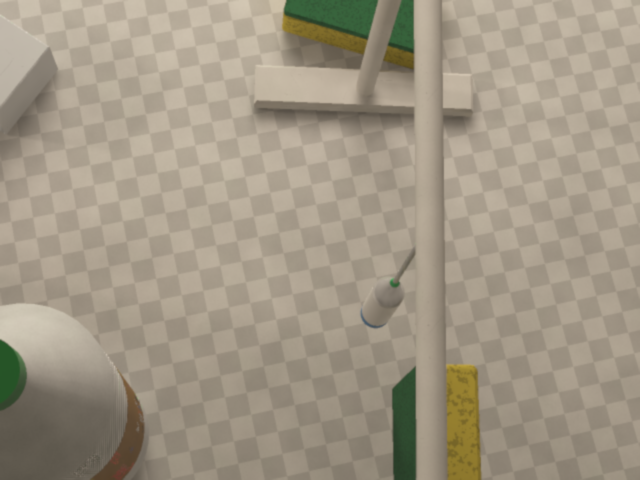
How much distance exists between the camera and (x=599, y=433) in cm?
78.7

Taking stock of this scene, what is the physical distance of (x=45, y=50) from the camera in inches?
30.91

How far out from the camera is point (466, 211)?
2.691ft

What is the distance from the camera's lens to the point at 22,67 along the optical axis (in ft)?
2.56

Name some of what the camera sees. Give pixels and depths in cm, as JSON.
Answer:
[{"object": "marker", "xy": [382, 302], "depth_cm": 65.0}]

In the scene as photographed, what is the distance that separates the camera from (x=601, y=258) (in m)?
0.82

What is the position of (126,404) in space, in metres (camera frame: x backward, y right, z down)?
(-0.609, -0.104, 0.088)

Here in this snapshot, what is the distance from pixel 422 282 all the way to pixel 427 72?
0.323ft

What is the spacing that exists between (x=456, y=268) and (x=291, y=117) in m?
0.16

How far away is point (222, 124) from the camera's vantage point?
0.82 meters

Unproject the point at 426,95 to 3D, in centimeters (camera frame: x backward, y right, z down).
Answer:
(-51.9, 4.9, -6.6)

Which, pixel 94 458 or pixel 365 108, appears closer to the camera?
pixel 94 458

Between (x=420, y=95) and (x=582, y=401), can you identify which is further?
(x=582, y=401)

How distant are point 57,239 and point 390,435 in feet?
0.88

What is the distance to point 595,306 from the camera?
809mm

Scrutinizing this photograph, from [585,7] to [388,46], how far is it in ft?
0.54

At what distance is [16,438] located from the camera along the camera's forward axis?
19.54 inches

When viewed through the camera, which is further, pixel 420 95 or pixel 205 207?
pixel 205 207
